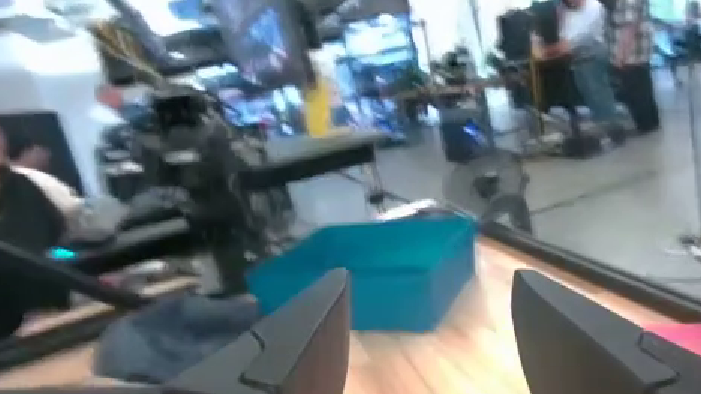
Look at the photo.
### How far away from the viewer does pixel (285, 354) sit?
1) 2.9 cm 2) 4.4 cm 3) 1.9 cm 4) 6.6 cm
4

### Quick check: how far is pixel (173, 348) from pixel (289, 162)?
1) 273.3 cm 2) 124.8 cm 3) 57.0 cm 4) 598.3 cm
3

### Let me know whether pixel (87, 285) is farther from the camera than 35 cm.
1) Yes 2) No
1

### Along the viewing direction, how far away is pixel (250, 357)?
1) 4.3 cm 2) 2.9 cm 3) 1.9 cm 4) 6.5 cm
4

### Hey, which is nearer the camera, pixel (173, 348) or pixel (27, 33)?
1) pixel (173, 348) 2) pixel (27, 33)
1

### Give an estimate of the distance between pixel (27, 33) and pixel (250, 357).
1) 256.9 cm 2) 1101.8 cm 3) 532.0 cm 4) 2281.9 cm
3

